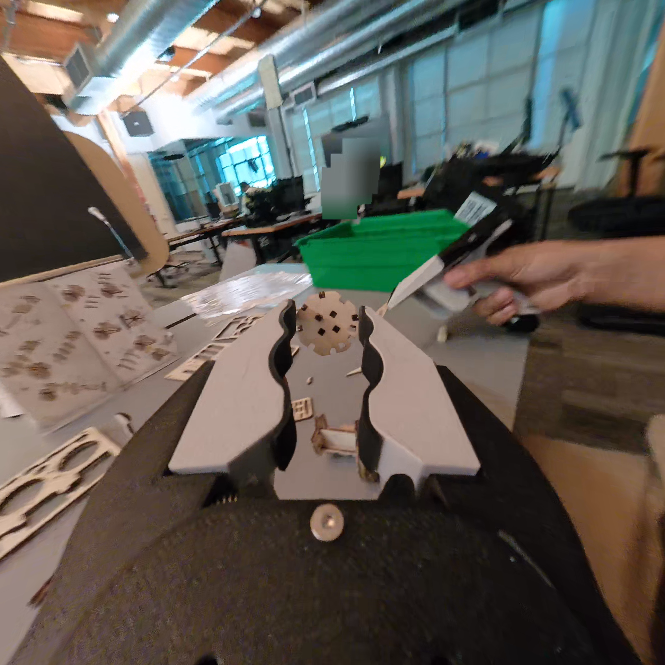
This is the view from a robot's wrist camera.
- point-to-point distance point (127, 231)–the green bin located at (378, 251) (centimeters): 40.2
- 3D dist the small wooden sub-assembly located at (336, 439) to the instruction sheet located at (72, 342) (centimeters): 36.0
- the green bin located at (378, 251) camera depth (centimeters): 47.7
- the small wooden sub-assembly located at (336, 439) z distance from camera (centimeters): 20.8
- measured distance the grey table located at (478, 363) to the plastic bag located at (248, 291) (centimeters): 54.0
- estimated depth of point (224, 478) (centimeters): 6.2
